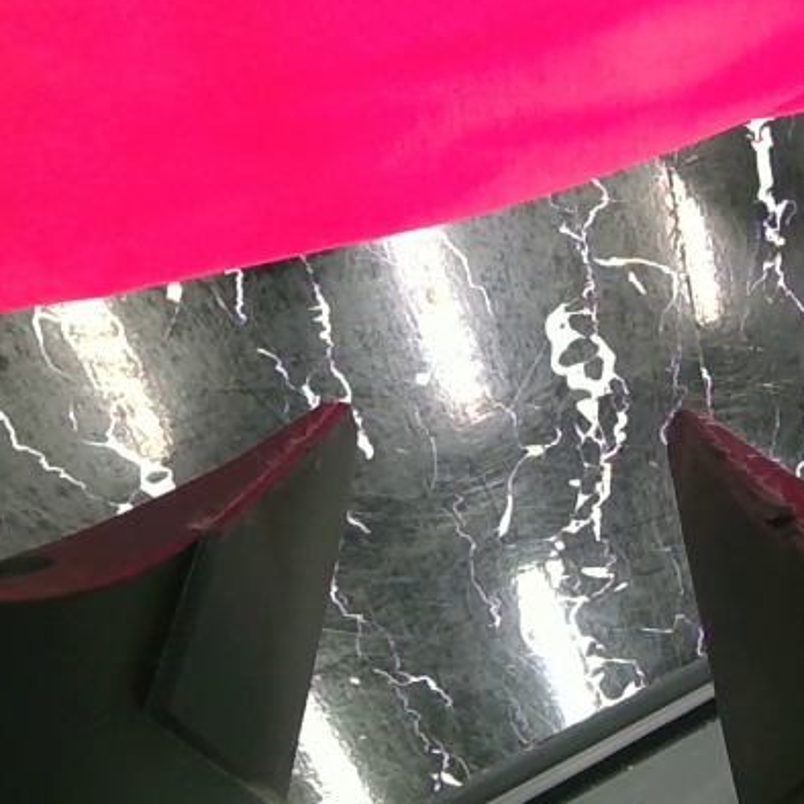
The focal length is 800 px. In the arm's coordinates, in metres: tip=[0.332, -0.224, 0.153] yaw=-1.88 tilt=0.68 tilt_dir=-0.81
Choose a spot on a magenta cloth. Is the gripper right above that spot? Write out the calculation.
Magenta cloth: at (172, 49)
Going straight down, the gripper lands at: (368, 270)
Error right in the image ≈ -0.056 m
Error up in the image ≈ 0.070 m
Image right, in the arm's axes = (cos(yaw), sin(yaw)) = (cos(-1.88), sin(-1.88)) = (-0.304, -0.953)
Image up, in the arm's axes = (-sin(yaw), cos(yaw)) = (0.953, -0.304)
Move = error right × image right + error up × image up = -0.056 × (-0.304, -0.953) + 0.070 × (0.953, -0.304) = (0.084, 0.032) m
New position = tip + move = (0.332, -0.224) + (0.084, 0.032) = (0.416, -0.192) m
Length of the move = √(0.084² + 0.032²) = 0.090 m
Lined up (within 0.02 m)? 0.090 ≥ 0.02, so no
